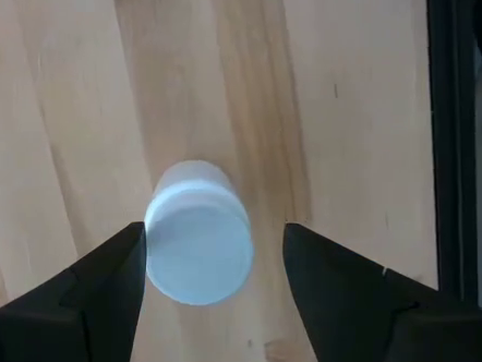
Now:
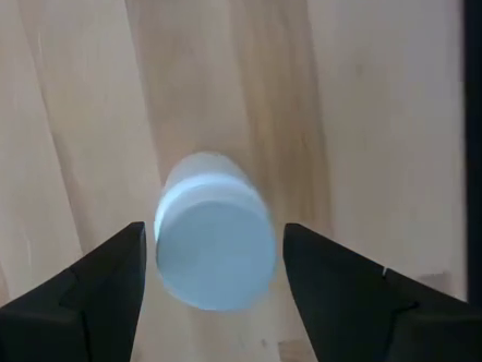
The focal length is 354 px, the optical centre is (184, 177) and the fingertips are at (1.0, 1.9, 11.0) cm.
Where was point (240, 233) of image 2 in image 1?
[222, 236]
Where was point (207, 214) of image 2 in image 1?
[192, 217]
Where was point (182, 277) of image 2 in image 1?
[170, 275]
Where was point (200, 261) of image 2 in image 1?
[185, 261]
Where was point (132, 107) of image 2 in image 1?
[125, 119]
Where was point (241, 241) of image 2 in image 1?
[223, 243]
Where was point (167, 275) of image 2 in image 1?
[156, 272]
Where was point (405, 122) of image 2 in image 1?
[377, 129]
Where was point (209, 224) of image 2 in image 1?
[194, 228]
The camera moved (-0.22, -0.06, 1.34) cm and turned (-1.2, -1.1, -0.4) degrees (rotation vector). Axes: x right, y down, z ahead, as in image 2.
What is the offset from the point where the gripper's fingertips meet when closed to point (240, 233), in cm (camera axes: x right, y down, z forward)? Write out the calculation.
Same point in image 1: (222, 236)
Lens distortion: small
Corrected for the turn = (222, 236) rotated by (1.2, 1.1, 0.4) degrees = (228, 229)
Parallax in x = 228 − 240 = -12 px
Pixels from centre = 228 − 184 = 44 px
Depth = (focal length × move right − pixels from centre × move ahead) / parallax = (354 × (-0.22) − 44 × 1.34) / (-12) = (-77.88 − 58.96) / (-12) = -136.84 / (-12) = 11.4 cm
Right of the camera = (x − centre x) × depth / focal length = (240 − 184) × 11.4 / 354 = 1.8 cm
Down from the camera = (y − centre y) × depth / focal length = (233 − 177) × 11.4 / 354 = 1.8 cm
Offset = (right, down, depth) − fingertips = (1.8, 1.8, 11.4) − (1.0, 1.9, 11.0) = (0.8, -0.1, 0.4) cm
If I closed now, would that point be between the fingertips? yes
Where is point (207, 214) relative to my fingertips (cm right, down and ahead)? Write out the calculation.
Same point in image 1: (192, 217)
Lens distortion: small
Corrected for the turn = (192, 217) rotated by (1.2, 1.1, 0.4) degrees = (199, 210)
Parallax in x = 199 − 207 = -8 px, too small to triangulate
Depth by eye ≈ 11.9 cm
Right of the camera = (x − centre x) × depth / focal length = (207 − 184) × 11.9 / 354 = 0.8 cm
Down from the camera = (y − centre y) × depth / focal length = (214 − 177) × 11.9 / 354 = 1.2 cm
Offset = (right, down, depth) − fingertips = (0.8, 1.2, 11.9) − (1.0, 1.9, 11.0) = (-0.2, -0.7, 0.9) cm
If I closed now, would that point be between the fingertips? maybe
